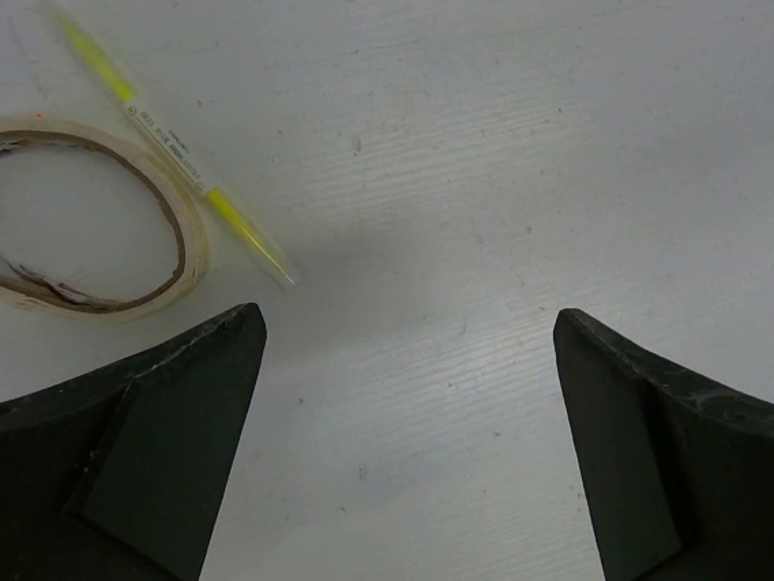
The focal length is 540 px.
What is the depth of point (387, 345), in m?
0.247
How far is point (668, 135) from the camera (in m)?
0.264
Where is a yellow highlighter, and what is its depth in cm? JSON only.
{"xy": [165, 138], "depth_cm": 22.1}
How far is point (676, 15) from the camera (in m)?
0.262
